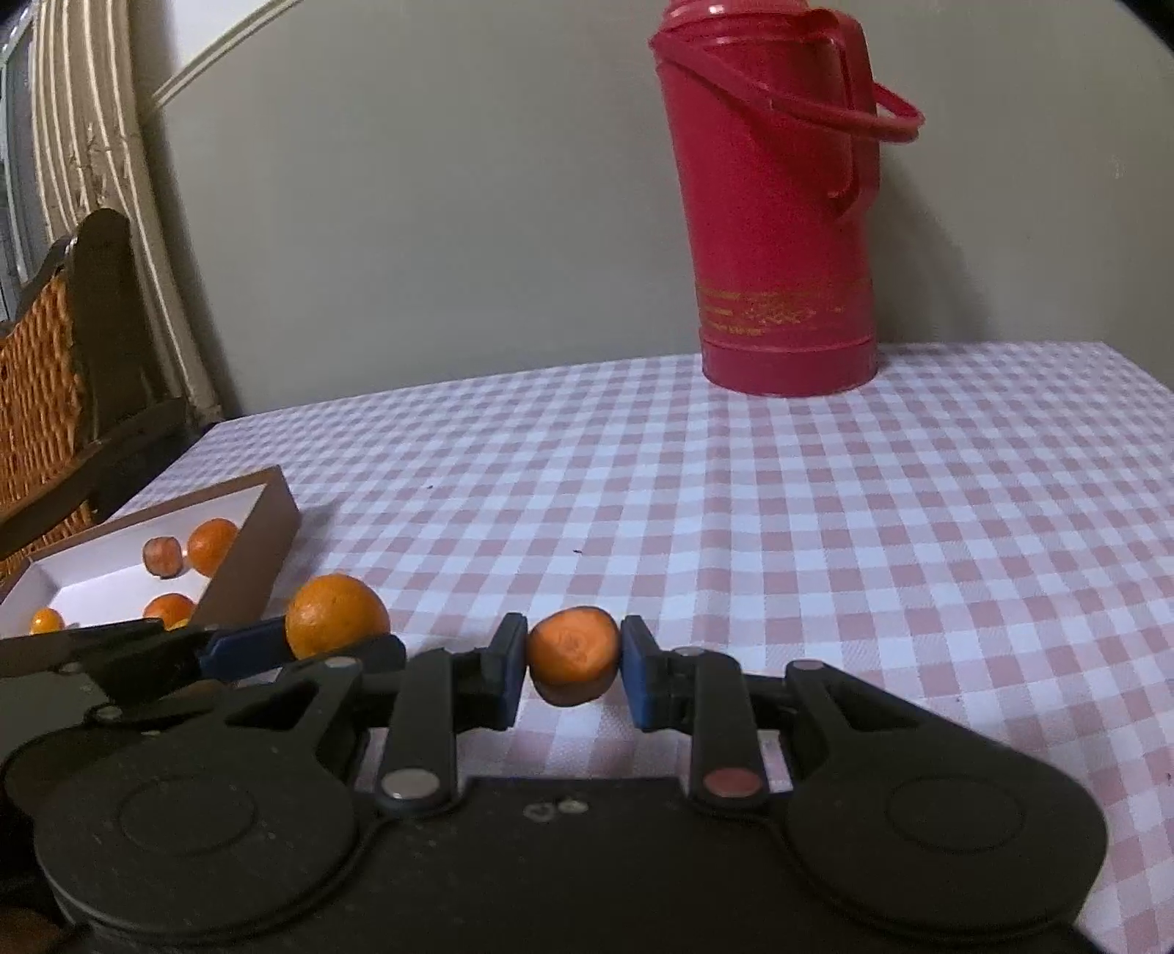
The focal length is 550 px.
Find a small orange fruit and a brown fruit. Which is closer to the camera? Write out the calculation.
Small orange fruit: at (336, 610), depth ≈ 17.2 cm
Brown fruit: at (572, 650), depth ≈ 12.8 cm
Depths: 12.8 < 17.2
Closer to the camera: brown fruit
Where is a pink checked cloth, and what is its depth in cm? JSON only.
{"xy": [955, 531], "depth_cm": 21.9}
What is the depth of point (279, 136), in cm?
48.7
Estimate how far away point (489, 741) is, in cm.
18.2
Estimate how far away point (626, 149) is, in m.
0.435
